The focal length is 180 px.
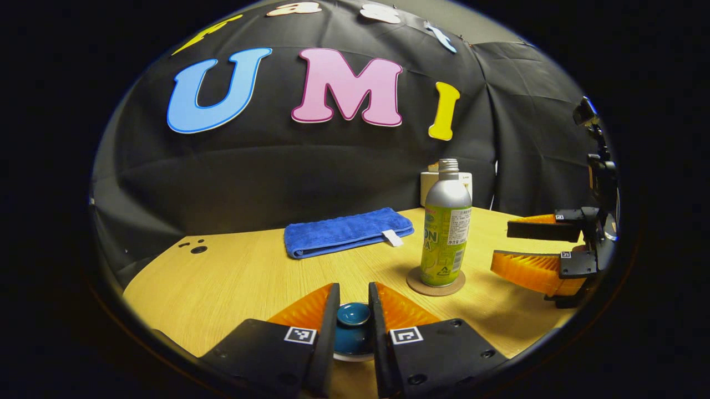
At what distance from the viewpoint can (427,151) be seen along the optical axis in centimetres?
69.4

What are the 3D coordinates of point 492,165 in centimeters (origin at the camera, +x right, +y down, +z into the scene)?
(75.1, -24.1, 77.8)

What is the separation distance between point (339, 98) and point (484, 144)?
778 millimetres

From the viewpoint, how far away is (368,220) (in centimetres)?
54.2

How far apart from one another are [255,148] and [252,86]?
21.8 centimetres

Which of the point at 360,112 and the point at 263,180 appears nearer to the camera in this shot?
the point at 263,180

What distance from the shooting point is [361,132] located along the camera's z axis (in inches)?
21.41

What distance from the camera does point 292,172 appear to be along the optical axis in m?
0.500

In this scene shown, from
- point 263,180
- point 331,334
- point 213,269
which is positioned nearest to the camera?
point 331,334

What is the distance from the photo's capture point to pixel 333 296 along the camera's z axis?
0.112m

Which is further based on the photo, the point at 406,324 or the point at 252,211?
the point at 252,211

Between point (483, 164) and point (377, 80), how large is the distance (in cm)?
71.0

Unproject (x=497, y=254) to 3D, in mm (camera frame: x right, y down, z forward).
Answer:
(157, 66, 150)

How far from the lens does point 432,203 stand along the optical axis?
196mm

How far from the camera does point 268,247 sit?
0.409 m

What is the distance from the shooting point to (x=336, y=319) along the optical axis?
3.73 inches

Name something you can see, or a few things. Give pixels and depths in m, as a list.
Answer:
- wooden table (244,282): 0.242 m
- folded blue towel (347,239): 0.417 m
- bottle (444,239): 0.192 m
- teacup lid (353,315): 0.100 m

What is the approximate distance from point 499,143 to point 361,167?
807mm
